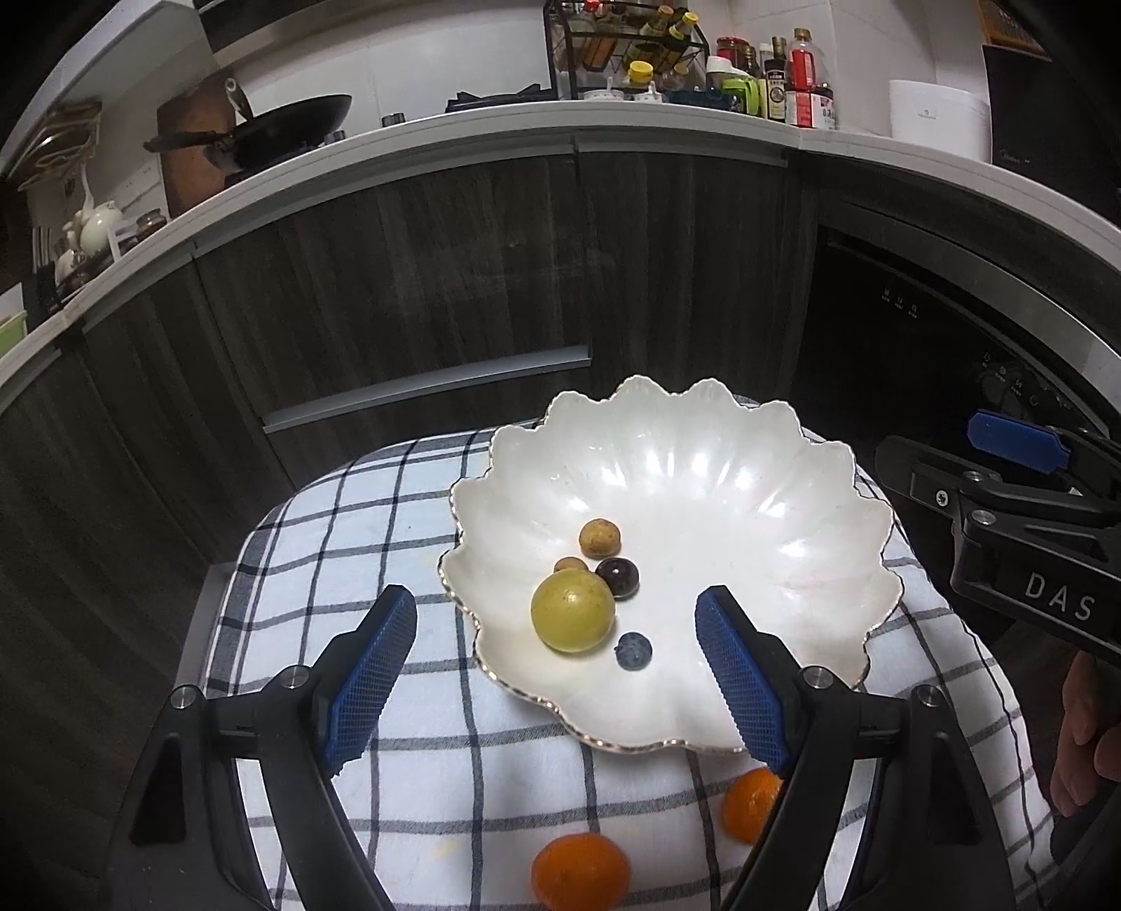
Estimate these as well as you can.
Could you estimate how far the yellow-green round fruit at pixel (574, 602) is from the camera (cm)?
Around 22.4 centimetres

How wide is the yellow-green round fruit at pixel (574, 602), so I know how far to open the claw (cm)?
Around 4.6 centimetres

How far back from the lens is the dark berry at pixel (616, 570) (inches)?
Around 10.2 inches

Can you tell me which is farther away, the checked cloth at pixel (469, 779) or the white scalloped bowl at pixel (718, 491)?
The white scalloped bowl

